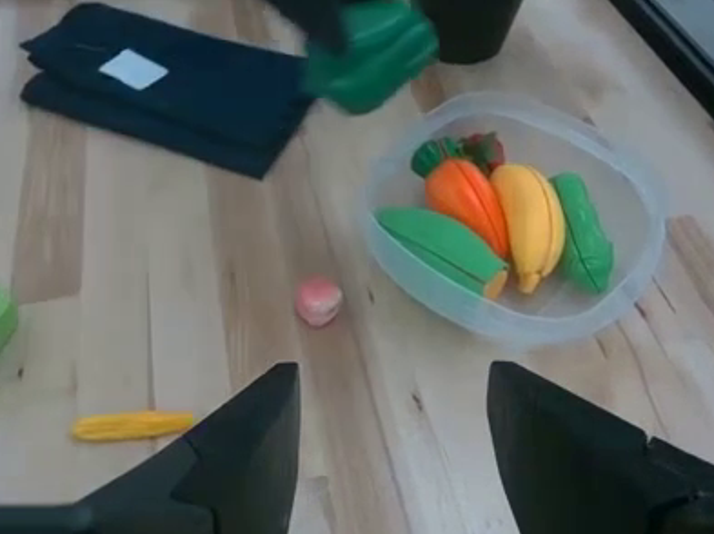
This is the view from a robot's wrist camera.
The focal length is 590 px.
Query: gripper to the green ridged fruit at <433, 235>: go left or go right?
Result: right
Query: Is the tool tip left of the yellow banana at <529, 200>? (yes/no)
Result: yes
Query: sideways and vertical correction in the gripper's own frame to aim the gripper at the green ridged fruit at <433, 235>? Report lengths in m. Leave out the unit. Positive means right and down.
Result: (0.042, 0.038)
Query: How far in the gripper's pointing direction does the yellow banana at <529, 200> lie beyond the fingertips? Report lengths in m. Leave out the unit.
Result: 0.266
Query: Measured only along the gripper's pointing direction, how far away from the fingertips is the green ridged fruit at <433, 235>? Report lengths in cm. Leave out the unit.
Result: 23.6
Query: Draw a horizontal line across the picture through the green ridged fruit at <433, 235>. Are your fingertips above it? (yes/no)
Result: no
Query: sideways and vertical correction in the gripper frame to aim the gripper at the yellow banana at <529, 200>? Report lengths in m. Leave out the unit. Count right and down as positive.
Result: (0.106, 0.025)
